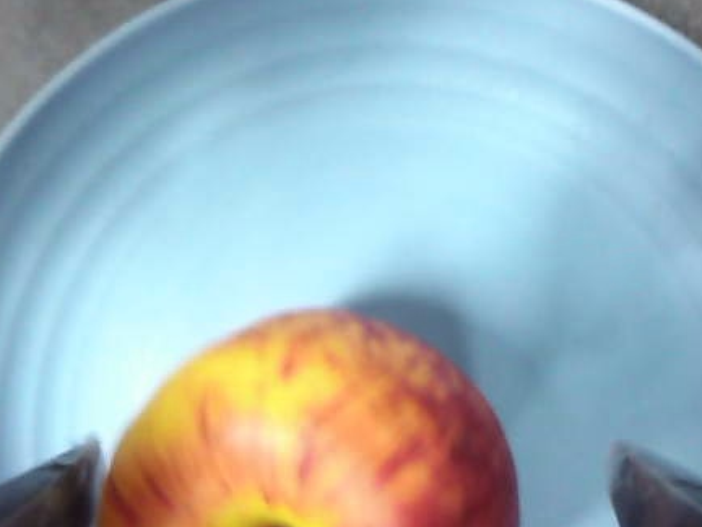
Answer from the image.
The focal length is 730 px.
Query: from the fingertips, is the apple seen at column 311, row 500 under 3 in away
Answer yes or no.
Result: Yes.
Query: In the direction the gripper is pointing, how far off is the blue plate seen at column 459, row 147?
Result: Something like 45 mm.
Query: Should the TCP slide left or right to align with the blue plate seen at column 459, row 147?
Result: Should be right.
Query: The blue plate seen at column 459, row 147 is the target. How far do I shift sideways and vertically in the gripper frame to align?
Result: The gripper should go 21 mm right and 50 mm up.
